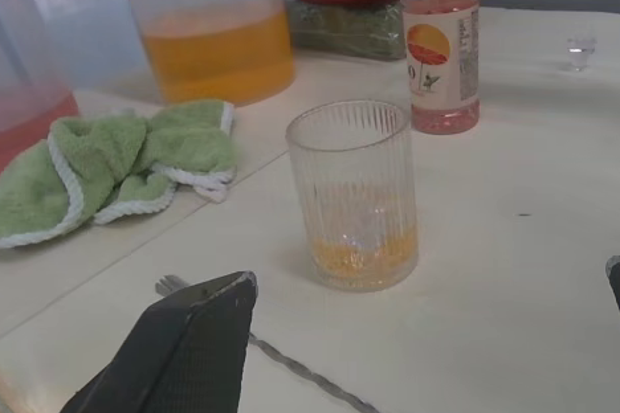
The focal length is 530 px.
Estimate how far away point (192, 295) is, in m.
0.081
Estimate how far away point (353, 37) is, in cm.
64.0
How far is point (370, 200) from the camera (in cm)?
27.4
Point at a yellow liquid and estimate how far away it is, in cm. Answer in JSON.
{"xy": [195, 69], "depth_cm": 53.3}
